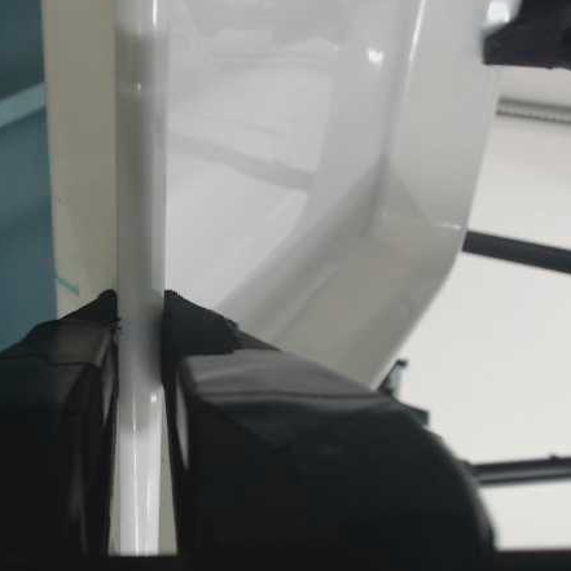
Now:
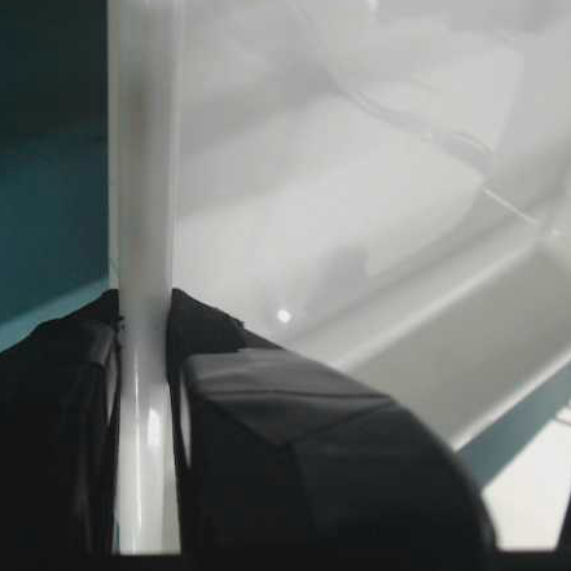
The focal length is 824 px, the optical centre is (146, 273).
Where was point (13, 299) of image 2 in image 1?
out of view
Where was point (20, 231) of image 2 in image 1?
out of view
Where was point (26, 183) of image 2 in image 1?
out of view
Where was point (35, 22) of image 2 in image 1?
out of view
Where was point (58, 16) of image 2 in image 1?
out of view
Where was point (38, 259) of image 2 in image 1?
out of view
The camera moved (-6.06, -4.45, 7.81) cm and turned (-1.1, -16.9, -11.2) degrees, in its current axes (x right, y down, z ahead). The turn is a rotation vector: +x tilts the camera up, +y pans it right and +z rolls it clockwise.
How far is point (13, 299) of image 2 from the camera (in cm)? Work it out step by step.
In image 1: out of view, so can't triangulate
Depth by eye ≈ 21.7 cm
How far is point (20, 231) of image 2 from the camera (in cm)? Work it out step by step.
In image 1: out of view, so can't triangulate
Depth by eye ≈ 21.0 cm
